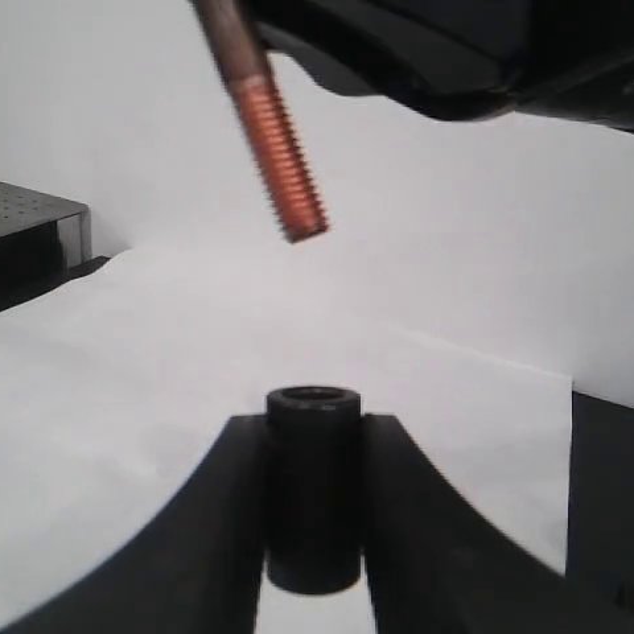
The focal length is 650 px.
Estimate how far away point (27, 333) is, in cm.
65.6
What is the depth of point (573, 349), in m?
0.695
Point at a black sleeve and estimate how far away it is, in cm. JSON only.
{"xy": [315, 509], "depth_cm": 10.8}
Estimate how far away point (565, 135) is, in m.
0.630
